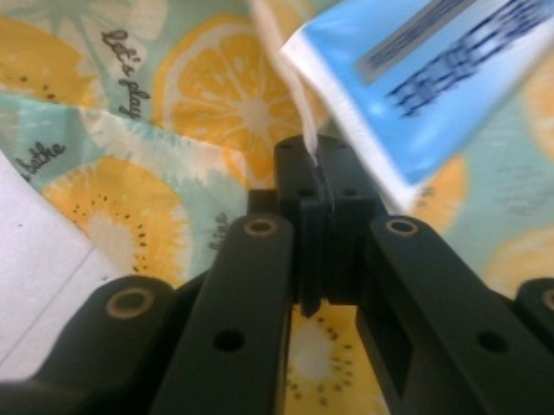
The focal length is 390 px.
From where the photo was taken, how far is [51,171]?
115mm

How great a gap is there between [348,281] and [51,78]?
103 mm

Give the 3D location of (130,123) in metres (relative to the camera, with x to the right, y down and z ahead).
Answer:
(-0.043, -0.025, 0.115)

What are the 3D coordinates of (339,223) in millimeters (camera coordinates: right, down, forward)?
(13, 4, 85)

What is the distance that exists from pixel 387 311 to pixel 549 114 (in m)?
0.084

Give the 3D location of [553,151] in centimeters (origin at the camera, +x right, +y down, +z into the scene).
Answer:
(8.0, -1.6, 11.1)

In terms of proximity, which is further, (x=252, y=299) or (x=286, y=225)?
(x=286, y=225)

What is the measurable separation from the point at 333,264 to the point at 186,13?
0.082 metres

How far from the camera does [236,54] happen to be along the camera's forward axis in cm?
11.0

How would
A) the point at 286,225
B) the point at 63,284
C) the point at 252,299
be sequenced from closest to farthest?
the point at 252,299
the point at 286,225
the point at 63,284

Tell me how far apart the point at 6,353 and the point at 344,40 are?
0.123 m

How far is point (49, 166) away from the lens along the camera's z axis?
0.376 feet

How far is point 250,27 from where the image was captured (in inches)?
4.16

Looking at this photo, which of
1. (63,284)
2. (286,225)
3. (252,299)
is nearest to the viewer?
(252,299)

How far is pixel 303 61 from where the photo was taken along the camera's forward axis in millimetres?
99

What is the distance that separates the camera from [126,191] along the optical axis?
0.114 m

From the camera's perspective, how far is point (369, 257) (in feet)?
0.261

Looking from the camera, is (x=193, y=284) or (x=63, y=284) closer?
(x=193, y=284)

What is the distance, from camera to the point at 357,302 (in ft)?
0.297

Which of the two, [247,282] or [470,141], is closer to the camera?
[247,282]

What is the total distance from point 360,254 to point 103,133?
0.082 metres

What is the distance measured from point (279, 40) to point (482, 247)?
0.268ft

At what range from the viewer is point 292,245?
0.246ft
